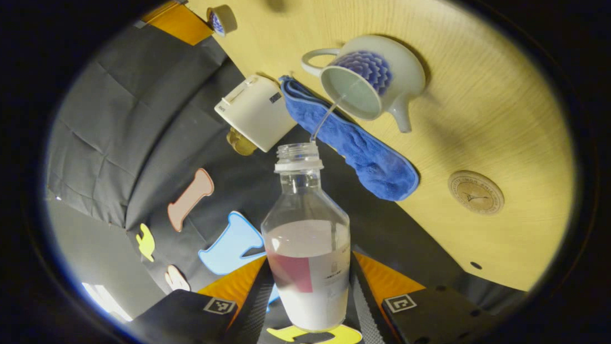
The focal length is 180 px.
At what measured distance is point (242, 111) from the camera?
0.386 m

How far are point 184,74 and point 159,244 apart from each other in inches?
29.48

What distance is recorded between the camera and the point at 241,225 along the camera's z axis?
0.500 meters

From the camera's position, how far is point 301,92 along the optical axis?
1.024 feet

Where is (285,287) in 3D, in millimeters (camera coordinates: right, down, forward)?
(-13, 84, 92)

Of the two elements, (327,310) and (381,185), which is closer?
(327,310)

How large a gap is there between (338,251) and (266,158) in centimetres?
47.0

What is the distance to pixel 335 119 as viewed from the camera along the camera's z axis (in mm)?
313

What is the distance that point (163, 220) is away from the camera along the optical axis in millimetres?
490

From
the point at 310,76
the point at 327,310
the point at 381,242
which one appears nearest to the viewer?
the point at 327,310

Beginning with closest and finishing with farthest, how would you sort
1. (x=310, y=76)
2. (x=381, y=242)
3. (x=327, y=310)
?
(x=327, y=310) → (x=310, y=76) → (x=381, y=242)

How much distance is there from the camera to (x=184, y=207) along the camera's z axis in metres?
0.490

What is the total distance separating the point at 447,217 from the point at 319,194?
33.1 centimetres

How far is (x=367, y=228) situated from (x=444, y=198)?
300mm

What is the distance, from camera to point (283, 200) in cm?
10.5

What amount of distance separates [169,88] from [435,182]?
2.728 ft

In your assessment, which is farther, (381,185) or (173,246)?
(173,246)

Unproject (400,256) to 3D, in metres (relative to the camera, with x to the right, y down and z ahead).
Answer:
(0.302, 0.299, 0.446)

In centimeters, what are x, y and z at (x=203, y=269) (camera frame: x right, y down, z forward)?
(-37.5, 39.8, 47.6)

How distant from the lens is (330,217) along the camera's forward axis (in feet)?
0.318

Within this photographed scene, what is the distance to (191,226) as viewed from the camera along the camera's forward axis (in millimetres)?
484

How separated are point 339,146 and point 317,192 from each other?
275 millimetres

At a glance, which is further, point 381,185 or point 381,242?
point 381,242
